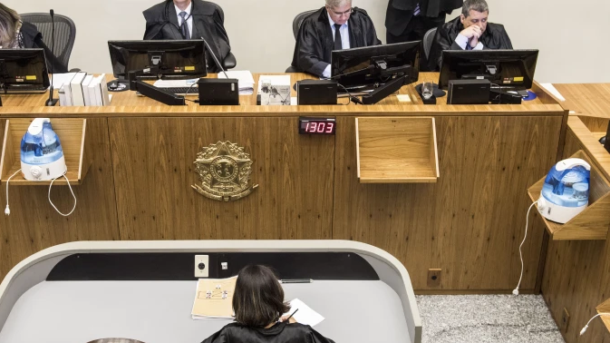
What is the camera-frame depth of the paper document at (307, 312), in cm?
261.1
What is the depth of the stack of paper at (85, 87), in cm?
364.5
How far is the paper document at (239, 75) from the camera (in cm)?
424.2
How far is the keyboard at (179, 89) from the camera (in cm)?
420.7
